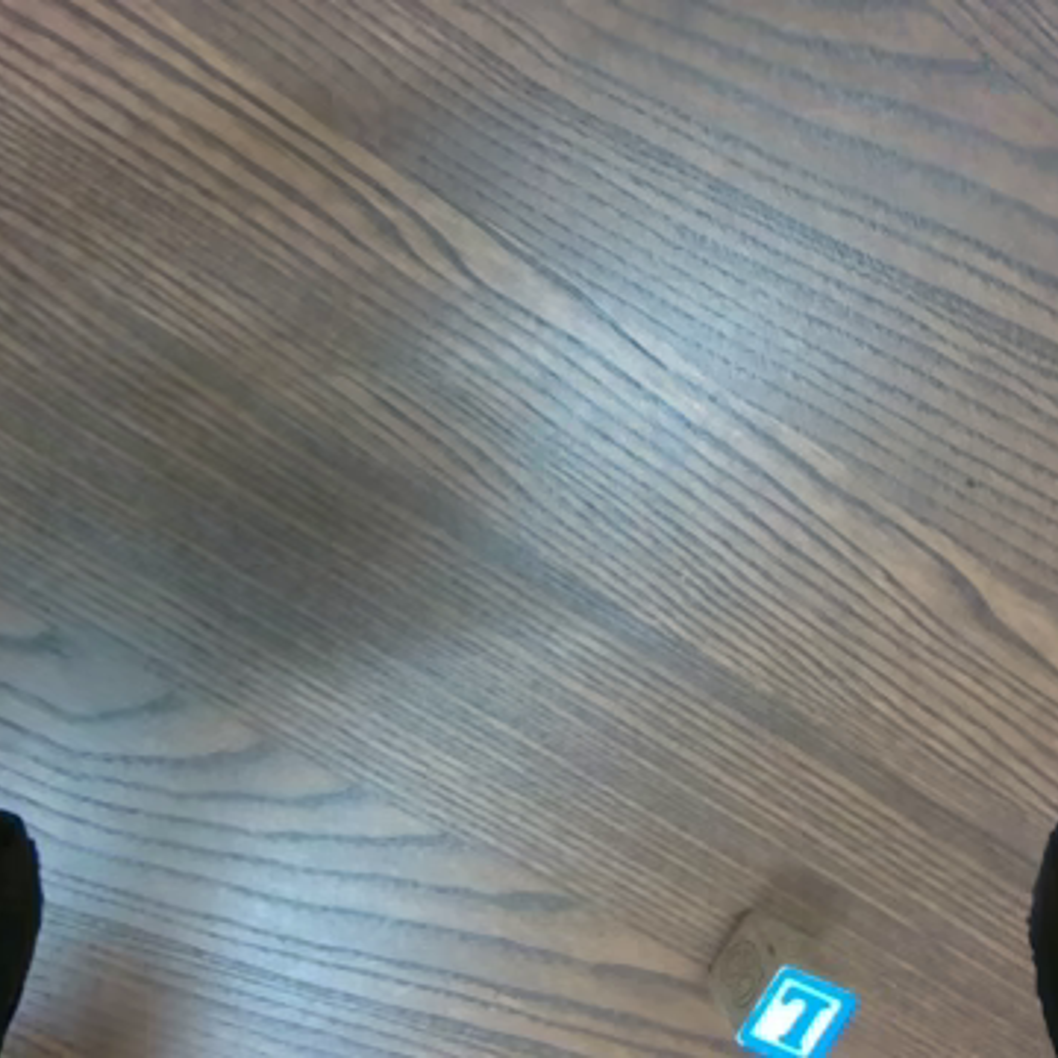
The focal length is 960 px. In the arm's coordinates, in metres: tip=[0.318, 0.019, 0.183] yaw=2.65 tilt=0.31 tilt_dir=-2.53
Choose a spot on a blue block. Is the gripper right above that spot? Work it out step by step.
Blue block: at (803, 1009)
Spot straight below the gripper: (431, 527)
Offset right in the image ≈ 0.113 m
Offset up in the image ≈ -0.149 m
Image right, in the arm's axes = (cos(yaw), sin(yaw)) = (cos(2.65), sin(2.65)) = (-0.882, 0.472)
Image up, in the arm's axes = (-sin(yaw), cos(yaw)) = (-0.472, -0.882)
Move = offset right × image right + offset up × image up = 0.113 × (-0.882, 0.472) + (-0.149) × (-0.472, -0.882) = (-0.029, 0.185) m
Target = tip + move = (0.318, 0.019) + (-0.029, 0.185) = (0.289, 0.204) m
Length of the move = √((-0.029)² + 0.185²) = 0.187 m
Lined up (within 0.02 m)? 0.187 ≥ 0.02, so no
